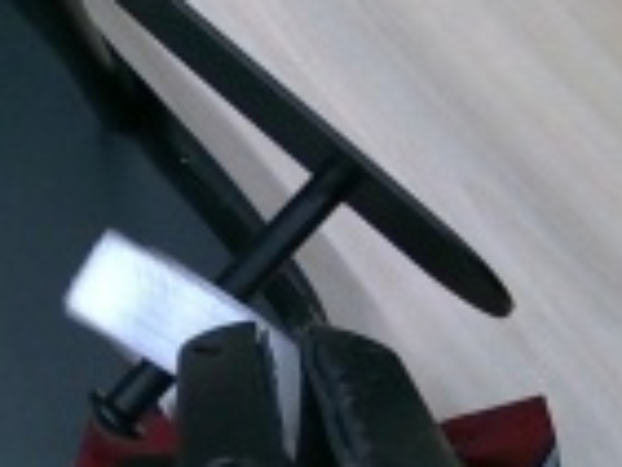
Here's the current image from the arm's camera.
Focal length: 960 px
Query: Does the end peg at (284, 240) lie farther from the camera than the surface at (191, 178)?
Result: No
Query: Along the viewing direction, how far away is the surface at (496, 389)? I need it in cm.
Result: It's roughly 29.1 cm from the lens.
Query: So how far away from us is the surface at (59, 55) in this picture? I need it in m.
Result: Close to 0.314 m.
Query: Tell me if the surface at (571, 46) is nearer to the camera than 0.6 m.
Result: Yes
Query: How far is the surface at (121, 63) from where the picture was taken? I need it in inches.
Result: I'd estimate 11.1 in.
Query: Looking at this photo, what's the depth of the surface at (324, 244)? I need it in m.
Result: 0.302 m or so.
